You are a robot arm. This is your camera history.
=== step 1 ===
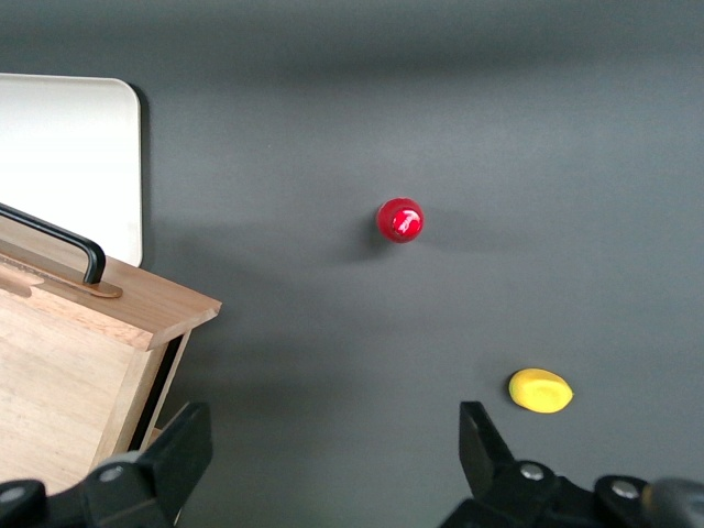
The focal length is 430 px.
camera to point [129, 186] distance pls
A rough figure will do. 59 centimetres
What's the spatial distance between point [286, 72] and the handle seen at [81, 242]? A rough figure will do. 36 centimetres
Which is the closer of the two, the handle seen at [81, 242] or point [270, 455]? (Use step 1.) the handle seen at [81, 242]
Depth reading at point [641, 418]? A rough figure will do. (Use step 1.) 62 centimetres
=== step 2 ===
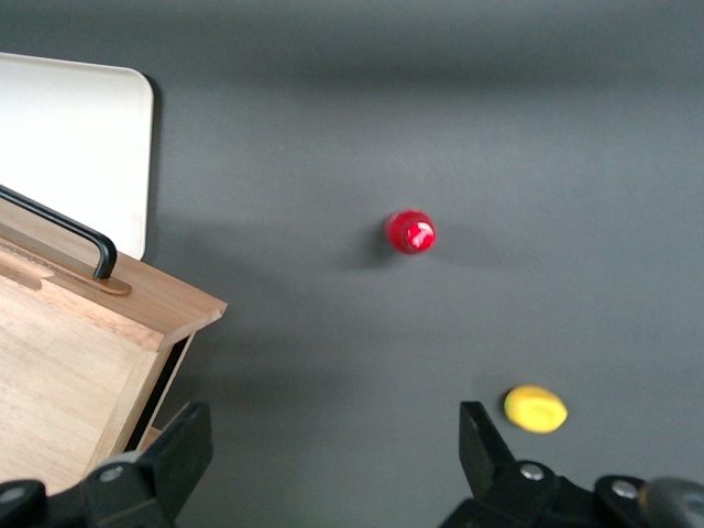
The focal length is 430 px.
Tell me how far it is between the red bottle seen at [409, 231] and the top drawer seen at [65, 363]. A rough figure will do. 34 centimetres
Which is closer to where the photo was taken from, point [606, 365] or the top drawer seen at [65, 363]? the top drawer seen at [65, 363]
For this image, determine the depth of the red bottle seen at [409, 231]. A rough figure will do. 42 centimetres
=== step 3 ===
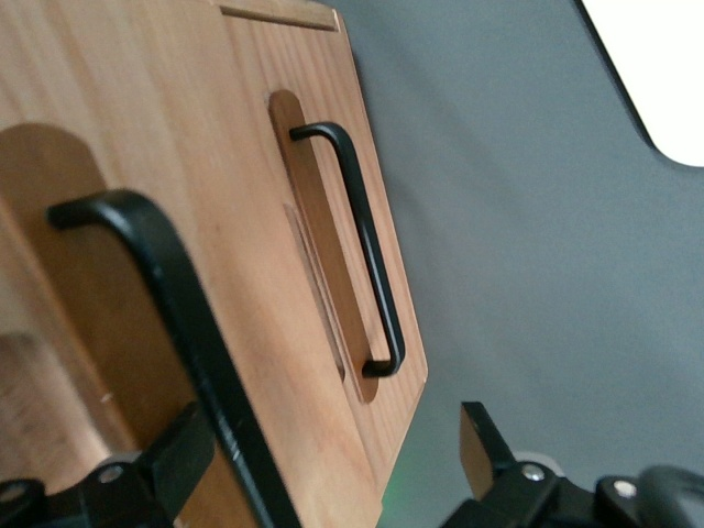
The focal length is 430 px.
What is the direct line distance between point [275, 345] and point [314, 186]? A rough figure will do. 10 centimetres
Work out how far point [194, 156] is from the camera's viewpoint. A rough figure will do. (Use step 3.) 16 centimetres
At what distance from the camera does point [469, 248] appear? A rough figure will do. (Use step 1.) 59 centimetres
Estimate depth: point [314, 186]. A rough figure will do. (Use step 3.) 25 centimetres
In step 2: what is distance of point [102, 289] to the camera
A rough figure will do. 32 centimetres
